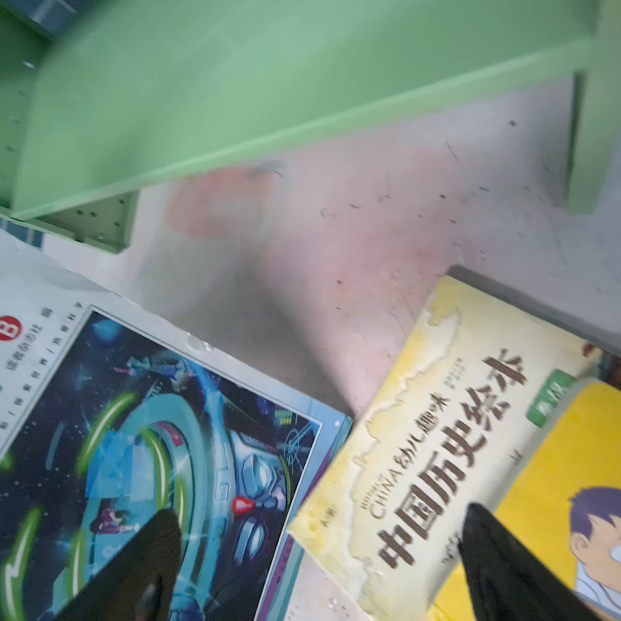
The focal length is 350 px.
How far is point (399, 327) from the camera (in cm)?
25.2
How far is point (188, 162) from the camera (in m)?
0.205
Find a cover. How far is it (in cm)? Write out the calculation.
Position in the image: (487, 367)
Endpoints: (339, 584), (523, 312)
Apparent span = sqrt((523 - 339)^2 + (584 - 312)^2) = 328 px
Real span: about 20.6 cm
Depth = focal length * real span / apparent span = 350 * 20.6 / 328 = 22.0 cm
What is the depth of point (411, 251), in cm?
25.6
